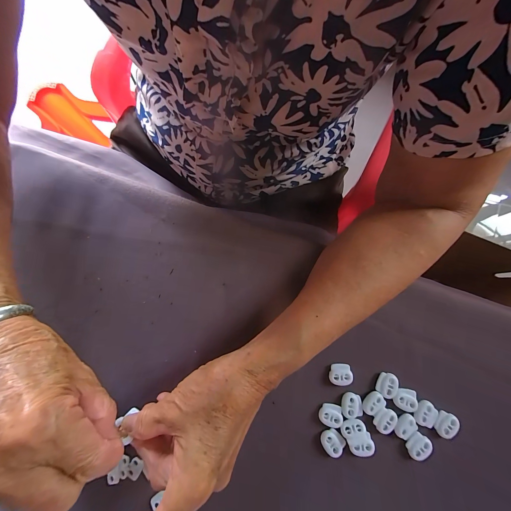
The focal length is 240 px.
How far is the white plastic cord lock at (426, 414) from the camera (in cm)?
22.4
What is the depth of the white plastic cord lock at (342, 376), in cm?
23.0
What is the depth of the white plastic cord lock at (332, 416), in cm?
22.4
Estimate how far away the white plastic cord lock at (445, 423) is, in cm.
21.9
